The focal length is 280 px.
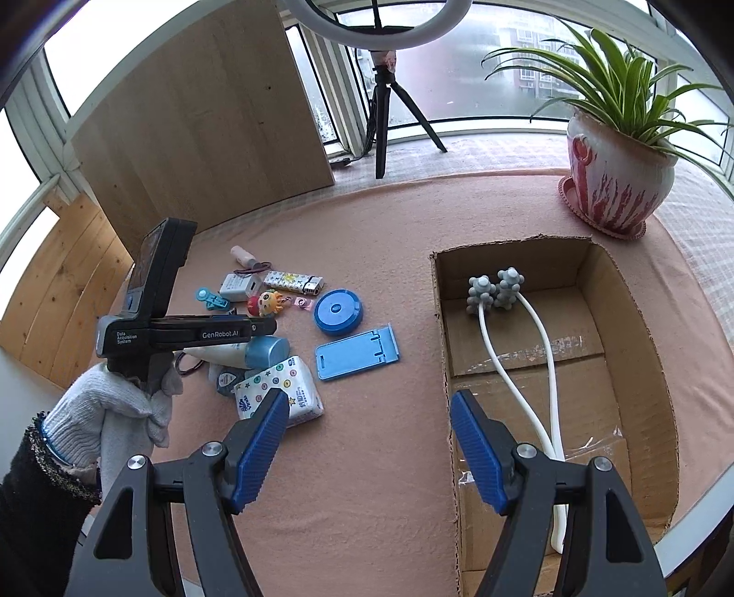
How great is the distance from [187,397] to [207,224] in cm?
36.4

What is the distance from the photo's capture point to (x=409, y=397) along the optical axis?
22.7 centimetres

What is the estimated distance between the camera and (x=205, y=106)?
1.029 ft

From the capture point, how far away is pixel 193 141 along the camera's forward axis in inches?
14.02

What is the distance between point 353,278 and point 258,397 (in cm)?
16.1

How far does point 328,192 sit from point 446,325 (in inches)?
12.60

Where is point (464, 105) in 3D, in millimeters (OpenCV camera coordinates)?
(199, -442, 446)

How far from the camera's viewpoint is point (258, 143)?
38.1 centimetres

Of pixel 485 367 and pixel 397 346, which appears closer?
pixel 485 367

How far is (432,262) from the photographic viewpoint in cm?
21.2

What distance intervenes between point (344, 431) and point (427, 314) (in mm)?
131

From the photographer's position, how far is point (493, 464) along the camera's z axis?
0.219ft

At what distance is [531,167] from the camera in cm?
37.2

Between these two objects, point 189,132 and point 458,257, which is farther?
point 189,132

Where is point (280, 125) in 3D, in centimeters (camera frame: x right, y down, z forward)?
(-14.2, -30.7, 36.2)

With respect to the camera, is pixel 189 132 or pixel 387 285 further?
pixel 189 132

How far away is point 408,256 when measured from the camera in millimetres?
312
